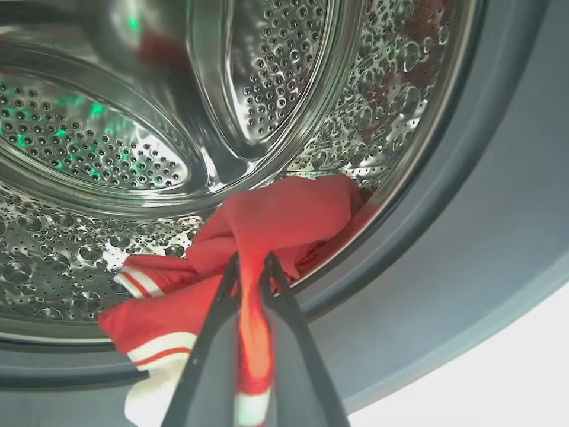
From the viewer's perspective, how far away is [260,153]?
0.412m

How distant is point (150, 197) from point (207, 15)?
0.783 feet

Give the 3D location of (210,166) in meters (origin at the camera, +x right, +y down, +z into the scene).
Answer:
(-0.106, -0.066, 0.406)

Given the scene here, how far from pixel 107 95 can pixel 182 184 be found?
0.473ft

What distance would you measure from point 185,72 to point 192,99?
0.033 meters

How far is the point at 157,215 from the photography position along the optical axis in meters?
0.389

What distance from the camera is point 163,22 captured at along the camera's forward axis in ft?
0.944

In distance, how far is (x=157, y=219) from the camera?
1.265 feet

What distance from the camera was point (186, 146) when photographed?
0.383 m

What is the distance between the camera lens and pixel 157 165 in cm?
38.6

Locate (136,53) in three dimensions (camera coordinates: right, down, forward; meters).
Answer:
(-0.159, -0.173, 0.300)

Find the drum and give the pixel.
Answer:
[48, 136]

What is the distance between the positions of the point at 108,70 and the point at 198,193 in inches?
7.28

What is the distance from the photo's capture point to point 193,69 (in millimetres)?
330

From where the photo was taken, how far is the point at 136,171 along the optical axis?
1.242ft
